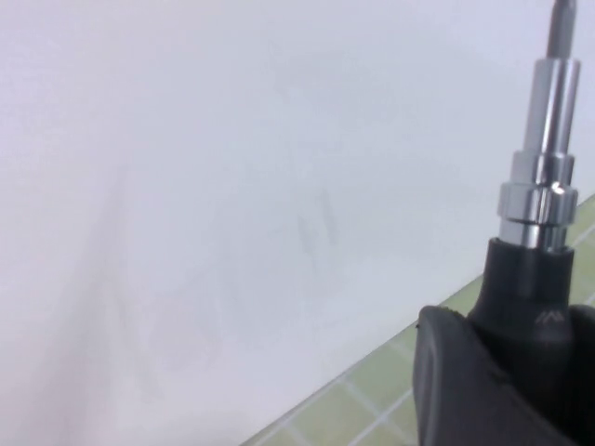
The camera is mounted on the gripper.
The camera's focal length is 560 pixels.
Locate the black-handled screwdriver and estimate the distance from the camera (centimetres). (544, 224), 10.5 cm
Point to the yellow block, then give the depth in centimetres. I don't see any yellow block in this image.
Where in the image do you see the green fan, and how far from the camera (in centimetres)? I can't see the green fan here.
